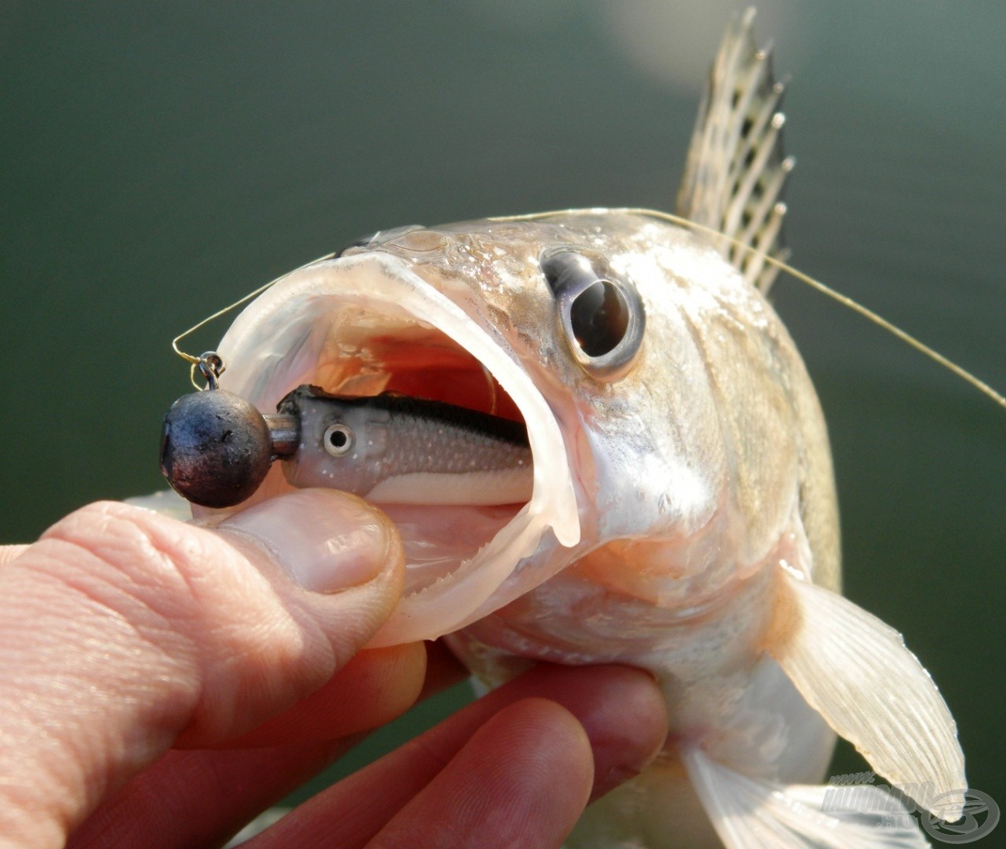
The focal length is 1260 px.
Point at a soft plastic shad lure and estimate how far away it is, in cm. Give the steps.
Position in the image: (345, 449)
Edges: (161, 440), (529, 458)
Apparent size = √((529 − 161)² + (458 − 440)²) = 368 px
Physical size ≈ 4.8 cm
Depth = focal length × physical size ÷ apparent size = 1260 × 4.8 ÷ 368 = 16.4 cm
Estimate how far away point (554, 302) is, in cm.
16.9
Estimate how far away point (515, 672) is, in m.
0.226
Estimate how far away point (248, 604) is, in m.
0.147
